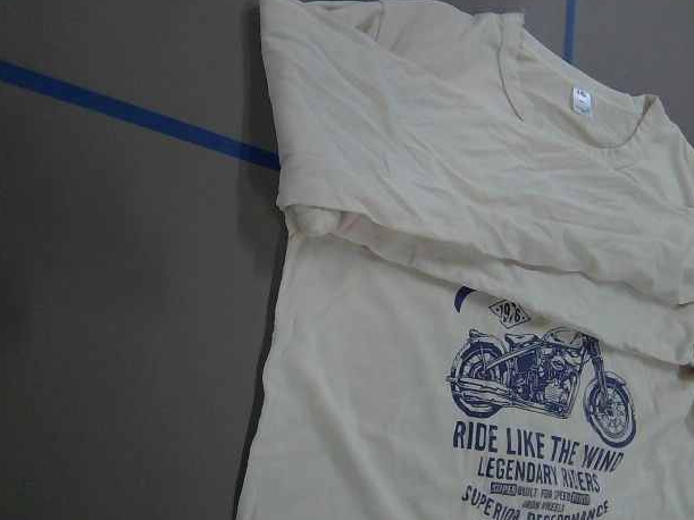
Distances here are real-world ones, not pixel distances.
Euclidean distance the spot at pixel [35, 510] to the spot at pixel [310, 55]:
282 millimetres
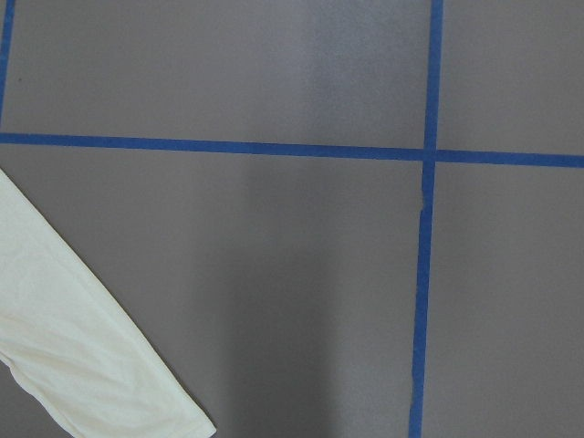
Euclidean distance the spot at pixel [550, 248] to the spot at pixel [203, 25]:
352 millimetres
